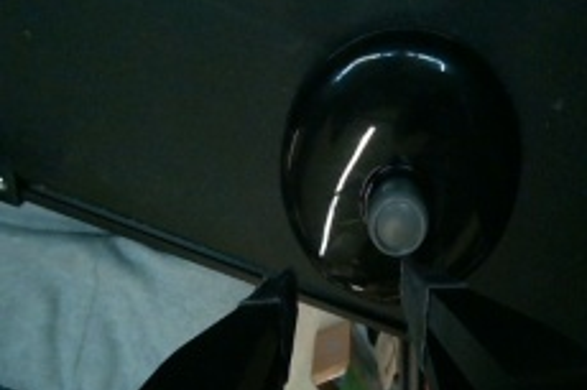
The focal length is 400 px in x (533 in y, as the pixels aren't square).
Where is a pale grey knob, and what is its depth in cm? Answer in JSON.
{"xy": [399, 217], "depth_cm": 18.4}
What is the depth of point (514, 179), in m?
0.191
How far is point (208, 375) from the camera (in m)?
0.081
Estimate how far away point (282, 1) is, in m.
0.173
